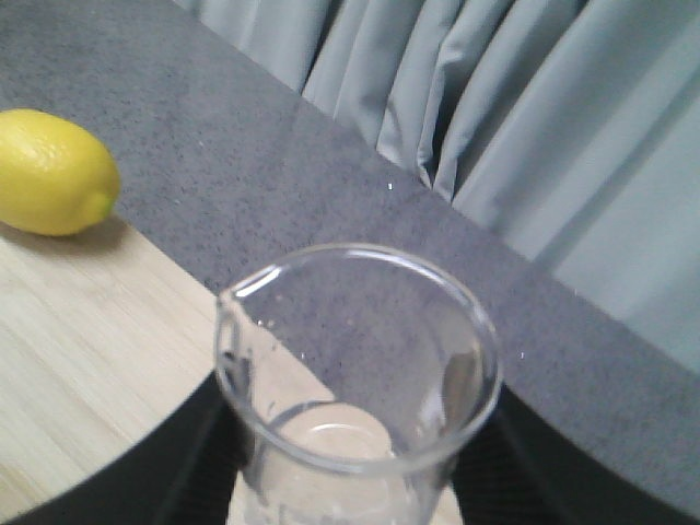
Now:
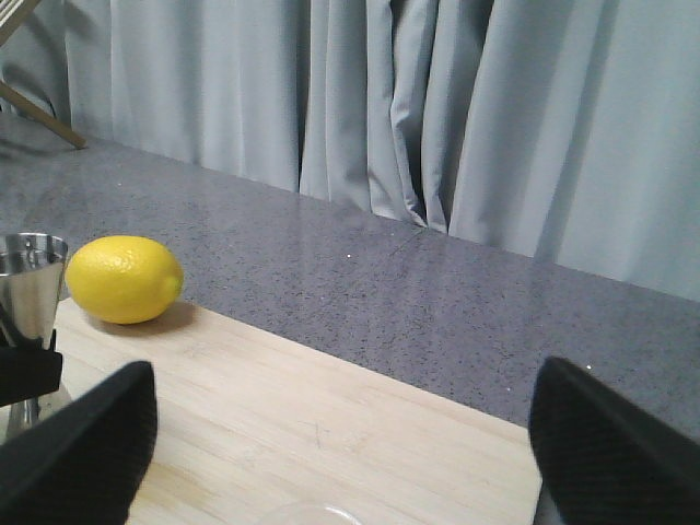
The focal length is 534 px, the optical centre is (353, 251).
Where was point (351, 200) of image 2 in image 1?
[358, 127]
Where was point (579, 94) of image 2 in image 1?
[662, 101]
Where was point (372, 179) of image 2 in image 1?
[389, 112]
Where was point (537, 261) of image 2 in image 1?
[536, 269]
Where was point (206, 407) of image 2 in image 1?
[96, 386]
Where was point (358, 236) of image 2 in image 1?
[352, 176]
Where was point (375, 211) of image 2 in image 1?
[380, 149]
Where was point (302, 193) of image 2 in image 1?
[305, 97]
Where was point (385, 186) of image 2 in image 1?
[401, 126]
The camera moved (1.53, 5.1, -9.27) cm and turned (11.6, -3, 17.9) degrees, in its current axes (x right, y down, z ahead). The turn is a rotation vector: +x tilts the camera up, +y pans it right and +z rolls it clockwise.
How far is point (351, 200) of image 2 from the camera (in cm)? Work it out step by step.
Same point in image 1: (358, 127)
Lens distortion: small
With the camera's turn undone = (358, 127) rotated by (-11.6, 3, -17.9) degrees = (364, 236)
Disparity in y = 236 - 200 = 36 px
Pixels from centre = 236 - 251 = -15 px
Depth = (focal length · move down - pixels from centre · move ahead) / disparity = (534 · 5.1 - (-15) · (-9.27)) / 36 = (2723.4 - 139.05) / 36 = 2584.35 / 36 = 71.8 cm
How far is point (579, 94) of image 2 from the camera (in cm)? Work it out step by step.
Same point in image 1: (662, 101)
Lens distortion: small
With the camera's turn undone = (662, 101) rotated by (-11.6, 3, -17.9) degrees = (639, 120)
Disparity in x = 639 - 579 = 60 px
Pixels from centre = 639 - 353 = 286 px
Depth = (focal length · move right - pixels from centre · move ahead) / disparity = (534 · 1.53 - 286 · (-9.27)) / 60 = (817.02 - (-2651.22)) / 60 = 3468.24 / 60 = 57.8 cm
